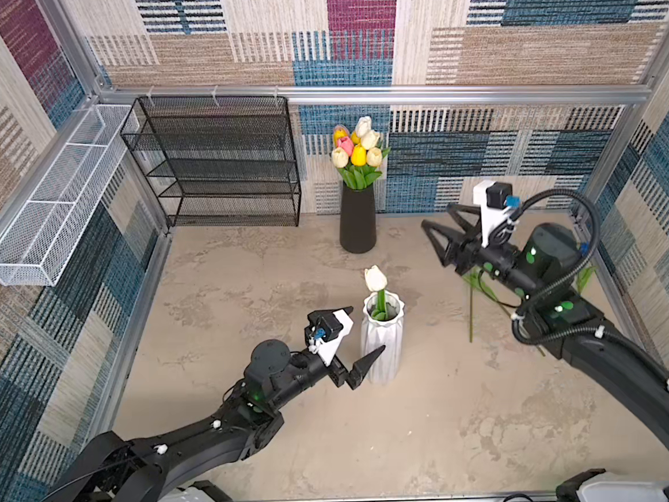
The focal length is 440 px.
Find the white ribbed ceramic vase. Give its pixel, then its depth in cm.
(387, 334), 77.0 cm
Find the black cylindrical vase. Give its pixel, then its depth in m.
(358, 209), 1.080 m
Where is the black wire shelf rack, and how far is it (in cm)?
(250, 175), 117.2 cm
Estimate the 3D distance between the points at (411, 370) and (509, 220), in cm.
45.5
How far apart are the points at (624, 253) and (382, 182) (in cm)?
64.5
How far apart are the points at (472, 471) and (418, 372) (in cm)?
21.6
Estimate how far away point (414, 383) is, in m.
0.921
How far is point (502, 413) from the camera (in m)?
0.883
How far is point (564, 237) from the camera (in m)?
0.579
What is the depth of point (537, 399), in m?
0.908
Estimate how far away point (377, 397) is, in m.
0.909
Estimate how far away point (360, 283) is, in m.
1.096
